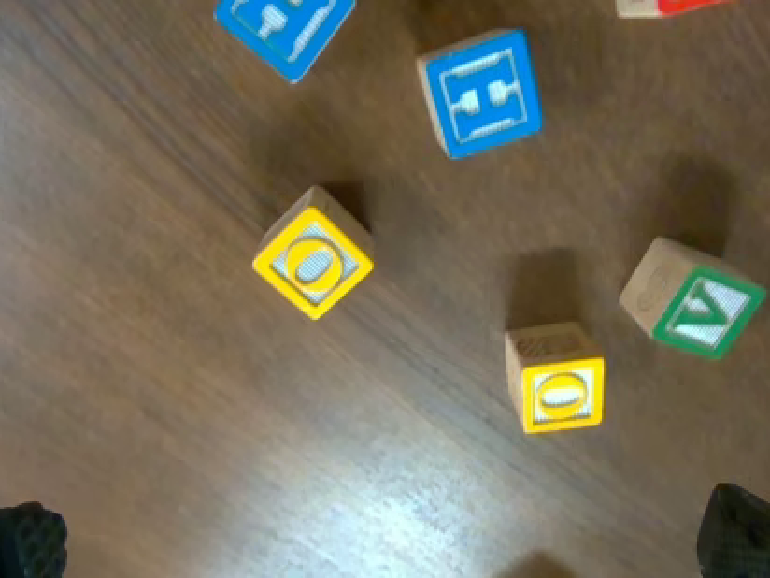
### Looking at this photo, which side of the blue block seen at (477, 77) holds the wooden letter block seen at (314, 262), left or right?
left

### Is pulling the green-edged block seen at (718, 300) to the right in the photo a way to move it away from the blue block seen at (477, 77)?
yes

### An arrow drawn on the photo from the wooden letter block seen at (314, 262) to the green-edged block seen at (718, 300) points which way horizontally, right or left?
right

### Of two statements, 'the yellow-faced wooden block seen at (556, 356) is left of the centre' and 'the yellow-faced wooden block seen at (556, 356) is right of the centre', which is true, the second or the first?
the second

